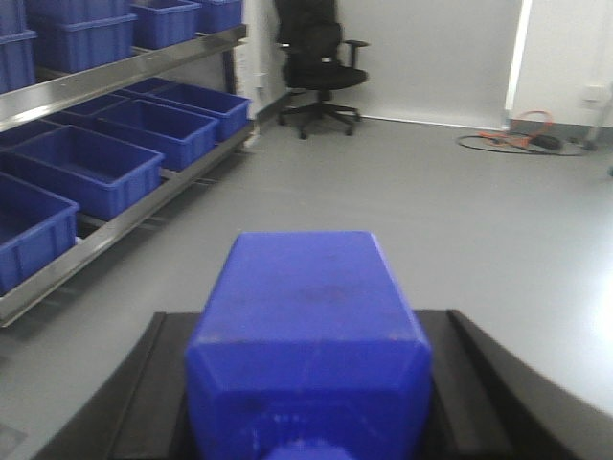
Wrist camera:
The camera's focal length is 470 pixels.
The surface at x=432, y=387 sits 0.10 metres from the camera.
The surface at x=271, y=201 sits 2.36 metres from the camera.
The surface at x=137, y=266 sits 1.86 metres from the camera.
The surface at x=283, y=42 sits 3.25 metres from the camera.
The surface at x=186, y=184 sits 2.35 metres from the camera.
